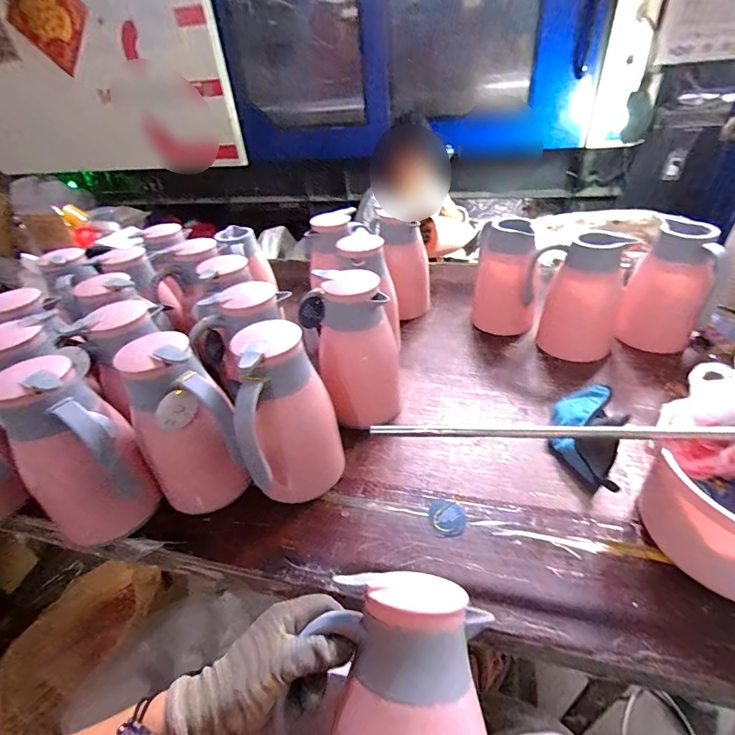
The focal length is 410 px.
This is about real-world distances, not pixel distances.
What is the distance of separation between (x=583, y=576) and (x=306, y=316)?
525 mm

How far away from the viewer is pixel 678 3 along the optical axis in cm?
145.5

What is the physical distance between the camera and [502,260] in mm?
851

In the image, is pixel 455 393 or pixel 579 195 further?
pixel 579 195

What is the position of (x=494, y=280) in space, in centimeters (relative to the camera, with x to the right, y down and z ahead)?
(27.5, -18.8, 88.3)

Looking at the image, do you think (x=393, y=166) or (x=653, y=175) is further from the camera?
(x=653, y=175)

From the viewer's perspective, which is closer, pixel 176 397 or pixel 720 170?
pixel 176 397

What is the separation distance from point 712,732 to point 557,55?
85.64 inches

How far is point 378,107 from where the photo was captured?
1969 mm

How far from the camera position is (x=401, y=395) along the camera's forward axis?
2.487ft

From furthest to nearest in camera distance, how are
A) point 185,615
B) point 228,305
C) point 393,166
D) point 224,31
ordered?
point 224,31
point 393,166
point 185,615
point 228,305

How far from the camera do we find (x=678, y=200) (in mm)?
1992

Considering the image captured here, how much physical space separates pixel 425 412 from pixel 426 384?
6.9cm

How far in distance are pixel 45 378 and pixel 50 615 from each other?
3.259ft

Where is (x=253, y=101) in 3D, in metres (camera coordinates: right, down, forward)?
(-0.625, -1.453, 2.233)

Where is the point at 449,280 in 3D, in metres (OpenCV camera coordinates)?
(0.232, -0.246, 1.153)

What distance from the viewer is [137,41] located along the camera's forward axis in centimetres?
194.0

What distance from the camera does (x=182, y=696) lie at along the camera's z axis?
0.302 metres

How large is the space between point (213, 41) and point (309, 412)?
2.137 metres

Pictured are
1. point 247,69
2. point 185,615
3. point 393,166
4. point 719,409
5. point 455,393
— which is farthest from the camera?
point 247,69

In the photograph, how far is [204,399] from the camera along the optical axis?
519 mm

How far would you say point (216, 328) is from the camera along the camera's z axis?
2.067 ft

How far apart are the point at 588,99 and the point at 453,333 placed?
144.3cm
